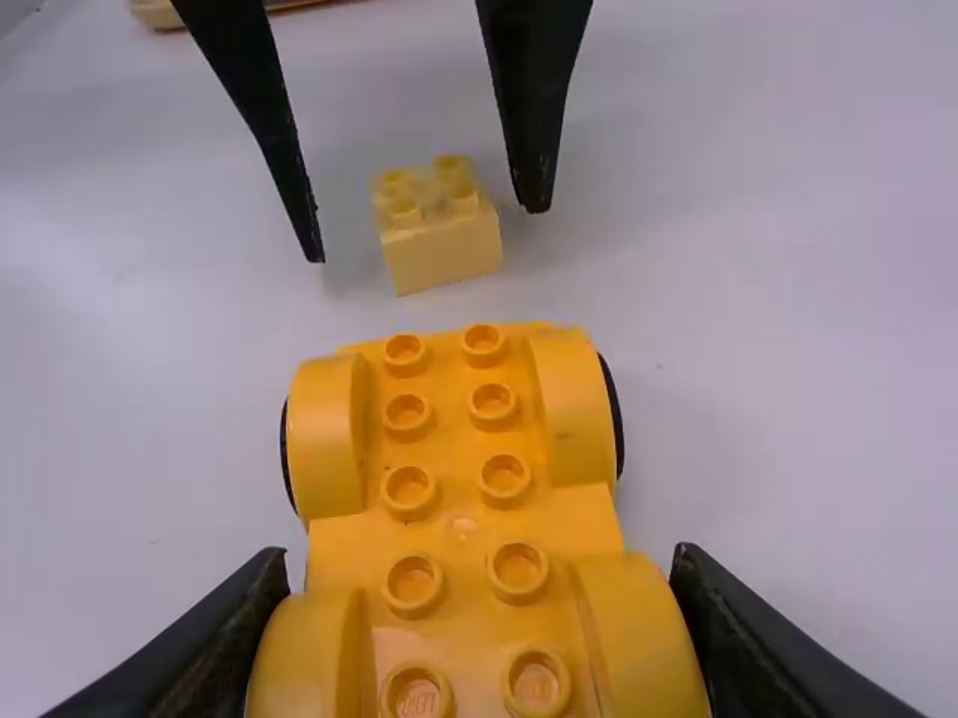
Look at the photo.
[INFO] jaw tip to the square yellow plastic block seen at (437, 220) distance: 10 centimeters
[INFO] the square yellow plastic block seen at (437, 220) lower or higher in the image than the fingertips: higher
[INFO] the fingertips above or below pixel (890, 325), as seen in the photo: below
